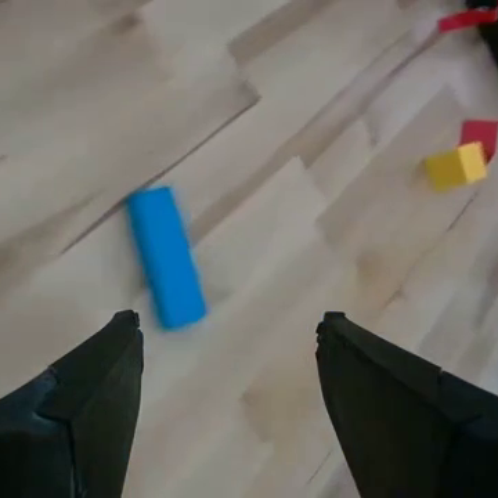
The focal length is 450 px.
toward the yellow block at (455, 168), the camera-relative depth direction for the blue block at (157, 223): farther
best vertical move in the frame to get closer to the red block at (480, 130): up
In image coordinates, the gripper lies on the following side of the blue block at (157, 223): right.
